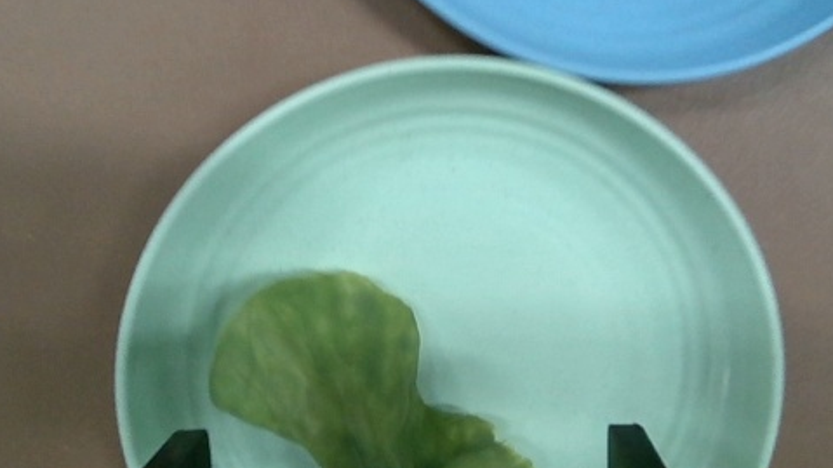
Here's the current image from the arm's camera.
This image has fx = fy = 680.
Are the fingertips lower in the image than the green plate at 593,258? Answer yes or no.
yes
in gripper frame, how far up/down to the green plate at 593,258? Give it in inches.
1.3 in up
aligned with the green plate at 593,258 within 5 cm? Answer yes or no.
no
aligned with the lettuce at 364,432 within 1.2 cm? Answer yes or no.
no
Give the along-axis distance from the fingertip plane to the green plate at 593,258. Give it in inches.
2.1 in
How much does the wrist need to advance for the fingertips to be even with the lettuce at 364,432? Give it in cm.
3.5 cm
